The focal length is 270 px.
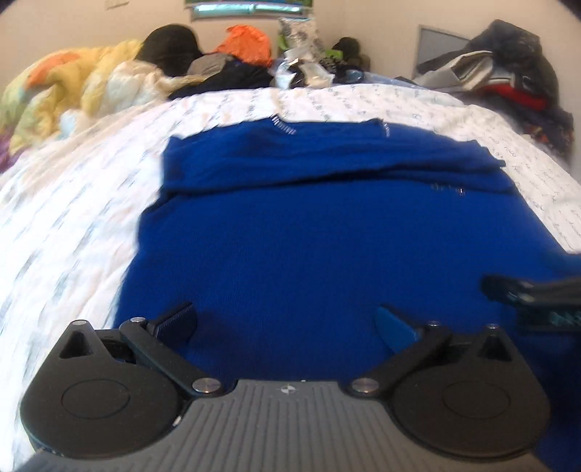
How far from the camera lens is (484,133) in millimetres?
400

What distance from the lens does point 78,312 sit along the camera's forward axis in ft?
0.37

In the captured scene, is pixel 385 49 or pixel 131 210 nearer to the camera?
pixel 131 210

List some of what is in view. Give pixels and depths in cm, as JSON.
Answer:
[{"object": "bed sheet", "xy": [73, 203], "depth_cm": 18.8}, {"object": "blue garment", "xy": [309, 232], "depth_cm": 16.4}]

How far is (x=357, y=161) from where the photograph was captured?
22.6cm

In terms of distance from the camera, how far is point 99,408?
42 mm

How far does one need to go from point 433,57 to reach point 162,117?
7.701ft

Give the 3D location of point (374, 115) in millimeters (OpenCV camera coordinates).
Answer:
(136, -199, 375)

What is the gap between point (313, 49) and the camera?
6.354ft

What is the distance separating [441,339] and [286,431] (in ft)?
0.21

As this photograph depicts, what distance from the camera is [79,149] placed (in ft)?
0.96

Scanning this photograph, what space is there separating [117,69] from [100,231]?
640 millimetres

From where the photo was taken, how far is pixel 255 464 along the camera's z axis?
36 millimetres

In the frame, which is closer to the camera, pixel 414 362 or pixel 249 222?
pixel 414 362

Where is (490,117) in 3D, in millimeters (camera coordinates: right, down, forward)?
(551, -340, 523)

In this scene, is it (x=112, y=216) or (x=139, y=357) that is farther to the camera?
(x=112, y=216)

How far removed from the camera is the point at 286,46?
6.215ft

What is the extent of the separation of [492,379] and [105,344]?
12.2 cm
